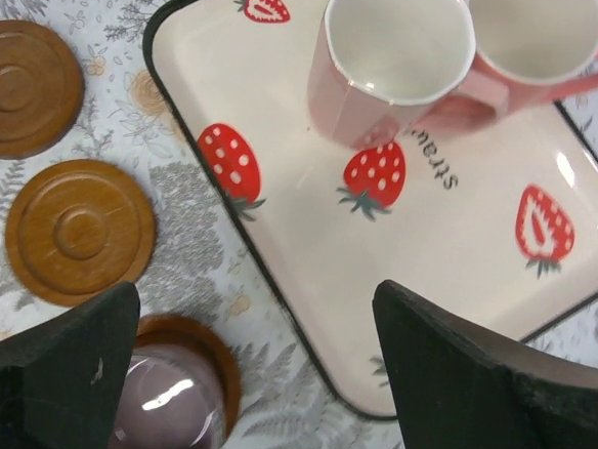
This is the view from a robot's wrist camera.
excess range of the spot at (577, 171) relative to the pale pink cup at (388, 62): 6 centimeters
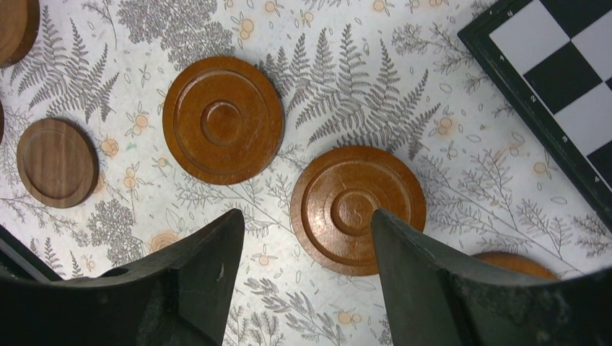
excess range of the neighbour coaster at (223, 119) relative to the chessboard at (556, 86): 6 centimeters
